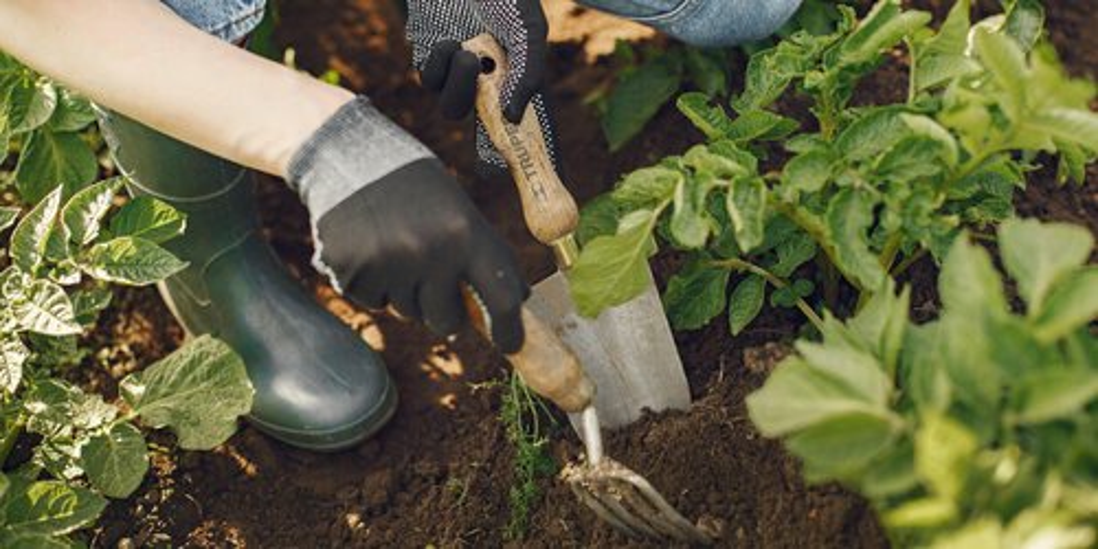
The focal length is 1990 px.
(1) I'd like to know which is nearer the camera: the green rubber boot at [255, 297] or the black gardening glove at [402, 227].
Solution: the black gardening glove
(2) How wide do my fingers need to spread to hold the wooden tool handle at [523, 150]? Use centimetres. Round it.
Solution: 3 cm
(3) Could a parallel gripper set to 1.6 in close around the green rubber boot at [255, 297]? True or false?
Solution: false
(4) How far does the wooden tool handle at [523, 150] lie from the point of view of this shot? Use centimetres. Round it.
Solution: 134 cm
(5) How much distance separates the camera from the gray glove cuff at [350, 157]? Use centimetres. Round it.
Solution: 118 cm
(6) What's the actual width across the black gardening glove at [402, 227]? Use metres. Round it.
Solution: 0.09 m
